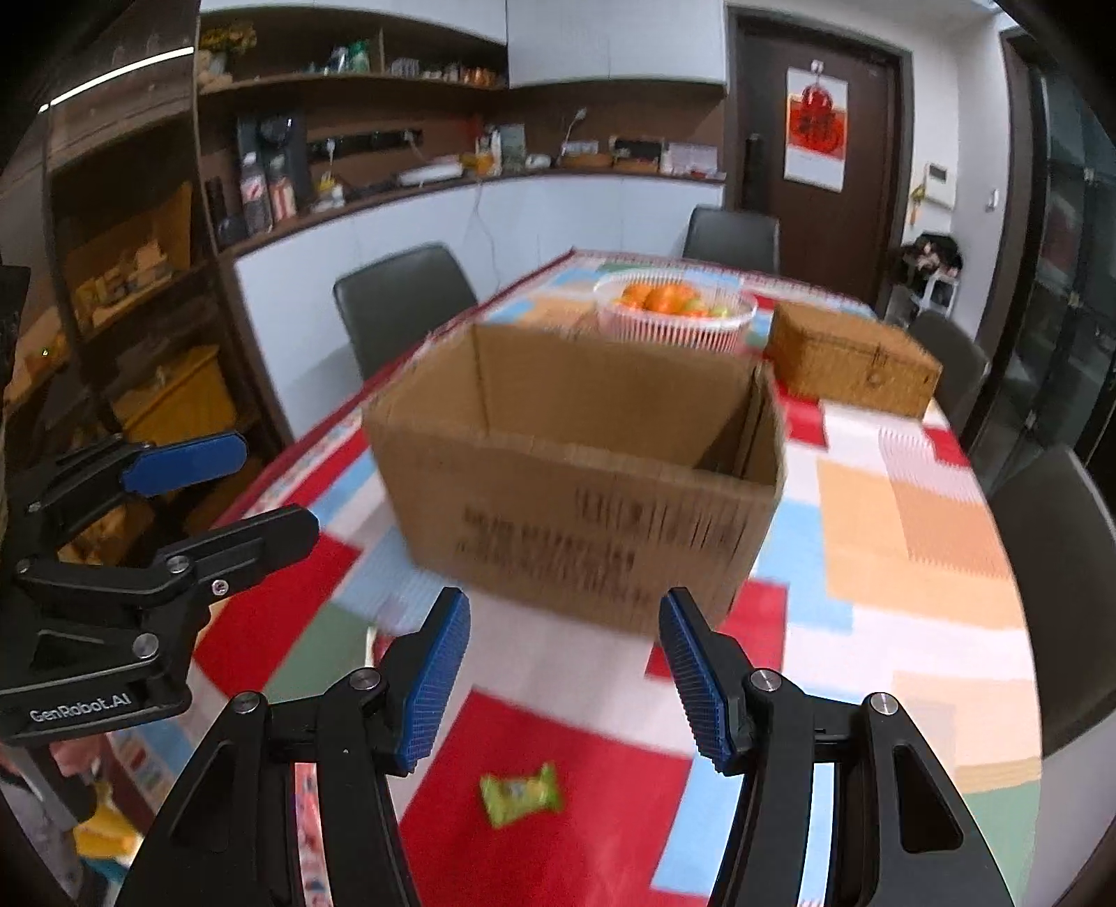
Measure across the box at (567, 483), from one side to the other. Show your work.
True size ≈ 19.6 cm
Opposite edges: (548, 608), (590, 336)
Size in pixels = sqrt((590 - 548)^2 + (608 - 336)^2) = 275 px
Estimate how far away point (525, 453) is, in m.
0.198
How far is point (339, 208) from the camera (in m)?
0.874
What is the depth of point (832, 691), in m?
0.233
